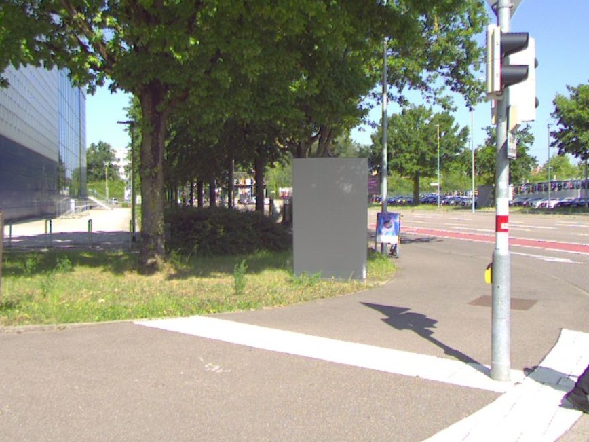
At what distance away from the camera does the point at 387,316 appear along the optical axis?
29.9 feet

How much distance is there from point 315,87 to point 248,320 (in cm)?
924

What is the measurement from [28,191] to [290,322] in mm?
41499

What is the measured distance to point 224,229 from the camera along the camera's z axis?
19.3 meters

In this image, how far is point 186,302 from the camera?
31.1 ft

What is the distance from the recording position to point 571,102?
54.3m

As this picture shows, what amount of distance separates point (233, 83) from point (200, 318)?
808 cm

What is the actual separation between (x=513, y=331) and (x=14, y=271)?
10397 millimetres

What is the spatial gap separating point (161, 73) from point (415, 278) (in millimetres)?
6271

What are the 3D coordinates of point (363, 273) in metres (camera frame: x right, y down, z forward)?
(1.27, 0.96, 12.94)

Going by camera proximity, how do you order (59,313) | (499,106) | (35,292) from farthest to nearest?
1. (35,292)
2. (59,313)
3. (499,106)

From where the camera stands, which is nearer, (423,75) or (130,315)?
(130,315)

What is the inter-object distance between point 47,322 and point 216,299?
292cm

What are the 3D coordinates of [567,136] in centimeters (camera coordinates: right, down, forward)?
(2079, -628, 5422)

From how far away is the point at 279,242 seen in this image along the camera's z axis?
2001 cm

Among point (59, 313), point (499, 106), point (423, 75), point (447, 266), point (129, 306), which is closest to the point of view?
point (499, 106)

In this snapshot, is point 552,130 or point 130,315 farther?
point 552,130

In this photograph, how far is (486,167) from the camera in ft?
243

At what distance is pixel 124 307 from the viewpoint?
28.0 ft

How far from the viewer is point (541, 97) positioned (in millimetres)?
6552

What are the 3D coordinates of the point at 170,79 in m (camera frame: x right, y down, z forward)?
(-2.27, -2.48, 12.12)

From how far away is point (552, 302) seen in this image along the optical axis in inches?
430

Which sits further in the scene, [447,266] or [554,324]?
[447,266]
